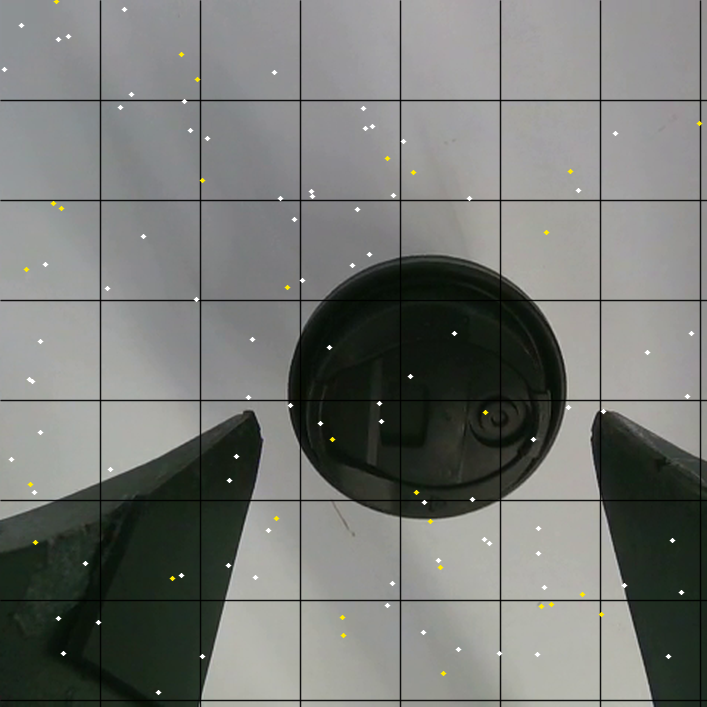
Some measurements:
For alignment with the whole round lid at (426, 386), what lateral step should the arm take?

Approximately 0.1 centimetres right.

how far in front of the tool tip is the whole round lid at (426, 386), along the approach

1.5 centimetres ahead.

